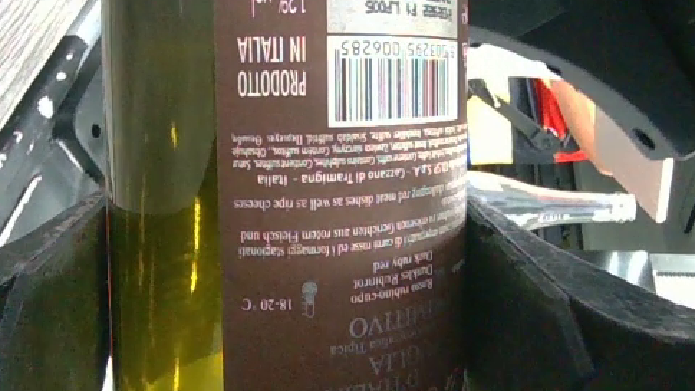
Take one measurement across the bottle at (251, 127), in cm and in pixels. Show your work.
Real size ≈ 6.5 cm
Edges: (106, 127), (465, 127)
Size in pixels = 465 - 106 = 359 px
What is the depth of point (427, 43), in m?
0.103
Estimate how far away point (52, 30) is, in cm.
24.9
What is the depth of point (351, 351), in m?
0.097
